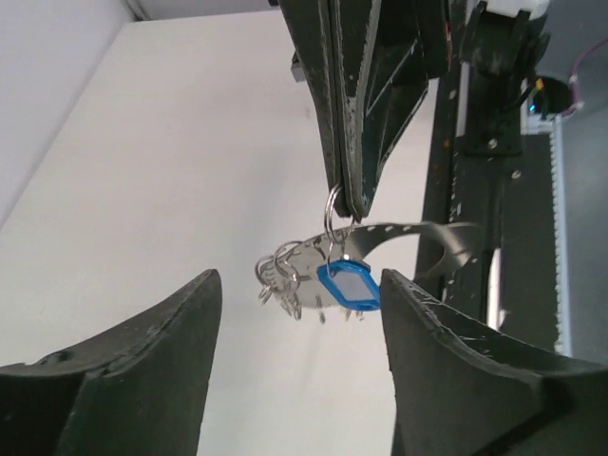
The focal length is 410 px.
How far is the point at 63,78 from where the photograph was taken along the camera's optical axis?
0.81 metres

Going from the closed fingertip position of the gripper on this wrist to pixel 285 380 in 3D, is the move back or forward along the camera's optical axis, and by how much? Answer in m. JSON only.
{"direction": "forward", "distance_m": 0.326}

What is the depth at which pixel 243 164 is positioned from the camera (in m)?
0.64

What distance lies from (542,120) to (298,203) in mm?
348

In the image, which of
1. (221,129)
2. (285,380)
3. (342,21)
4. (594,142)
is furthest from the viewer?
(221,129)

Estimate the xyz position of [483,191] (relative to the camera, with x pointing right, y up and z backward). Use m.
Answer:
(0.228, 0.047, -0.519)

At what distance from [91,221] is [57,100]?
30.7 cm

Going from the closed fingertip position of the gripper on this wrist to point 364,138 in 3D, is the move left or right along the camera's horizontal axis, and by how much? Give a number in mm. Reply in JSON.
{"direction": "right", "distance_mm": 24}

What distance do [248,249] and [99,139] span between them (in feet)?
1.34

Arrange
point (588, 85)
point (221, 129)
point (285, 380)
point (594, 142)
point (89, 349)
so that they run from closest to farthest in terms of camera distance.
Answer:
point (89, 349) → point (285, 380) → point (594, 142) → point (588, 85) → point (221, 129)

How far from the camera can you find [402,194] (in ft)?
1.81

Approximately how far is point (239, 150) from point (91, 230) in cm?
27.3

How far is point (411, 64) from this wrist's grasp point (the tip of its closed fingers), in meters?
0.11

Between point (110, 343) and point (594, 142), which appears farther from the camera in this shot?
point (594, 142)

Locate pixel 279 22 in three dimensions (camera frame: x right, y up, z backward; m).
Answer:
(-0.047, 0.399, -0.790)

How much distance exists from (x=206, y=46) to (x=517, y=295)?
0.71 meters

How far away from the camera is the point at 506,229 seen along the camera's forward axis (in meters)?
0.49

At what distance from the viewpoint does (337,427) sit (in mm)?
439

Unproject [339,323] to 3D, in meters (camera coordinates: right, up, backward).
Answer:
(0.043, -0.115, -0.491)

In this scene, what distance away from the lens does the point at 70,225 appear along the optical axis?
2.209 ft

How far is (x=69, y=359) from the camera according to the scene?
69 mm

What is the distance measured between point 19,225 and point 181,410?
763mm

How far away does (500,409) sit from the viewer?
0.06 metres

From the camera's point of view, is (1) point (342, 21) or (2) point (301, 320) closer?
(1) point (342, 21)

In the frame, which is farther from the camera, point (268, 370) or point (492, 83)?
point (492, 83)

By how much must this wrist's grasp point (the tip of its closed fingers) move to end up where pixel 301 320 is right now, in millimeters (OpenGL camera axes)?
(-2, -96, -354)

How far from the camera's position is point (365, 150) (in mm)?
155
